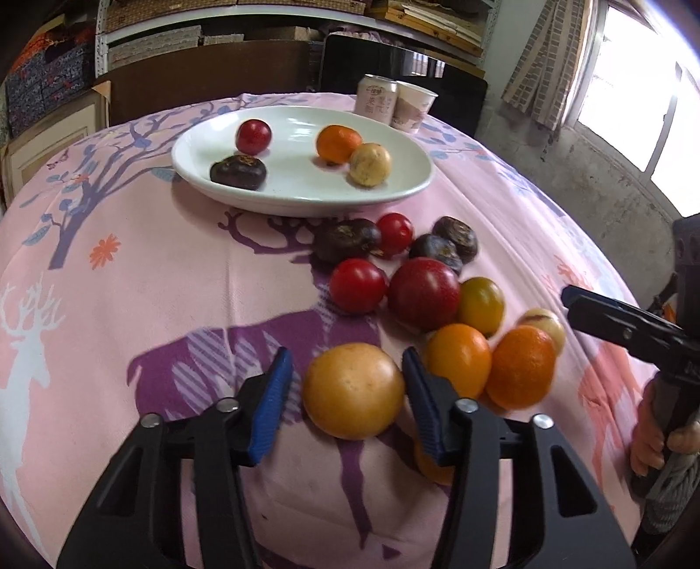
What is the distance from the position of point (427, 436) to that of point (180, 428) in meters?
0.081

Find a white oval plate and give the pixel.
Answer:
[407, 184]

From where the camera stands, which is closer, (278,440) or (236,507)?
(236,507)

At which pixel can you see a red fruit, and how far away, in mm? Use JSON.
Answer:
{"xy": [253, 135], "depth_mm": 221}

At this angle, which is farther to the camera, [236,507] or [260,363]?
[260,363]

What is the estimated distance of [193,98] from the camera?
72.2 cm

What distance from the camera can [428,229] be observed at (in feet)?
0.728

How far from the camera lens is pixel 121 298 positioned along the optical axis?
0.125m

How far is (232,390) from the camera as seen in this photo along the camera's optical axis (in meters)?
0.112

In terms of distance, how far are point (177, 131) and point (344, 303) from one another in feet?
1.216

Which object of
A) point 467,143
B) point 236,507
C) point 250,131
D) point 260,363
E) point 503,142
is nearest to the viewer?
point 236,507

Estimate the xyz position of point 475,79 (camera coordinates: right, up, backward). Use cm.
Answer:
(70.6, 114.1, -100.4)

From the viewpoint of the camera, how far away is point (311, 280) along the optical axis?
0.530 feet

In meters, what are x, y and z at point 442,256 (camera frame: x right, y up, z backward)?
(0.064, 0.022, -0.171)

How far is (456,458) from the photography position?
6.2 cm

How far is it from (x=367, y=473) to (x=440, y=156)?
389 mm

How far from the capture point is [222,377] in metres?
0.115

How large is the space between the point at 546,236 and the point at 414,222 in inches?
7.67

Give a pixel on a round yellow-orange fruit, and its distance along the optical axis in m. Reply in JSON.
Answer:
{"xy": [354, 391], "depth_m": 0.097}

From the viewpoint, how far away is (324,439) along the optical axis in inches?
4.21
